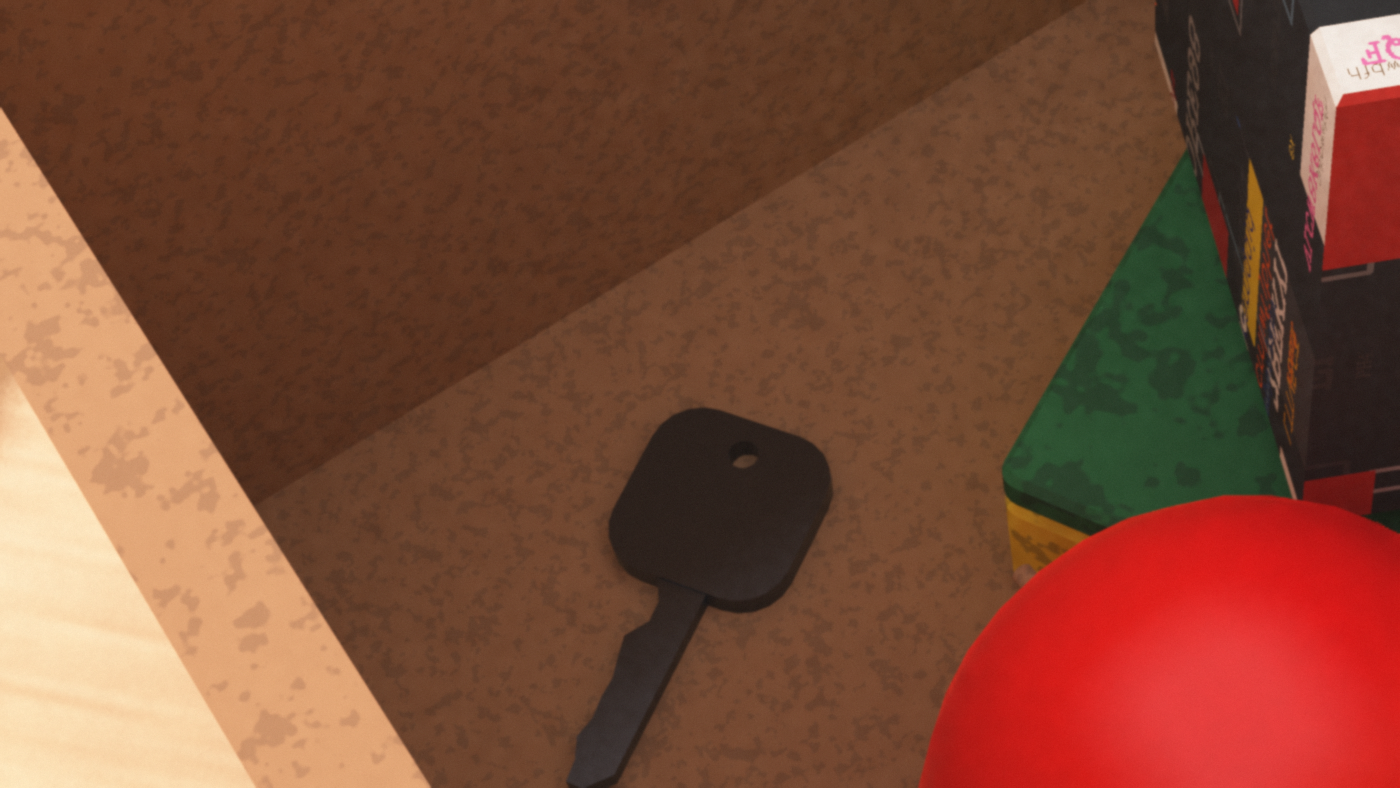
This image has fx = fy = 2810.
As the crow flies, the surface at (193, 384) to the surface at (1145, 112) is 135 mm.
As the crow flies, the key at (699, 555) to the surface at (841, 14) is 74 mm.
As the crow flies, the surface at (362, 124) to the surface at (1108, 137) is 109 mm.
As the crow flies, the surface at (47, 70) to the surface at (1051, 144) is 146 mm.
From the viewpoint of this photo, the key at (699, 555) is 356 mm away.
The surface at (193, 384) sits 349 mm from the camera.
The nearer to the camera, of the surface at (362, 124) and the surface at (1051, 144), is the surface at (362, 124).
When the surface at (47, 70) and the surface at (1145, 112) are compared by distance to the camera, the closer is the surface at (47, 70).
